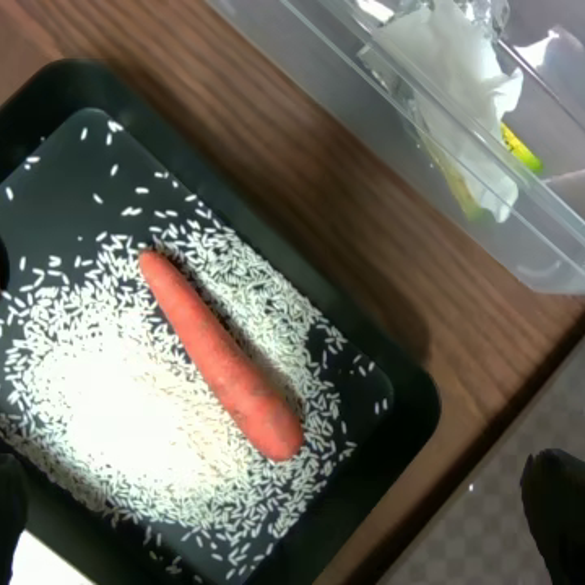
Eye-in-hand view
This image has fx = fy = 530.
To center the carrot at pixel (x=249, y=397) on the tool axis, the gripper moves 13 millimeters left and 98 millimeters down.
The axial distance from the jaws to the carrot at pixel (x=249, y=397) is 154 millimeters.
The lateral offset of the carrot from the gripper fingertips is 13 millimeters left.
